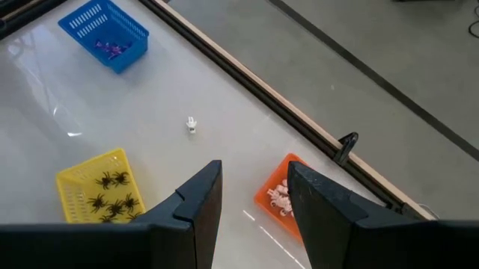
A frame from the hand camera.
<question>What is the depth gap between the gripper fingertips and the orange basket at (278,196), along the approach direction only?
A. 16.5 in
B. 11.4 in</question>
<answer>B. 11.4 in</answer>
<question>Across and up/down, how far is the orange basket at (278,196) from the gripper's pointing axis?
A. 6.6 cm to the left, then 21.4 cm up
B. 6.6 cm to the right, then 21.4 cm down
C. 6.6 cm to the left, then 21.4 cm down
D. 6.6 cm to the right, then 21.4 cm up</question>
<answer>B. 6.6 cm to the right, then 21.4 cm down</answer>
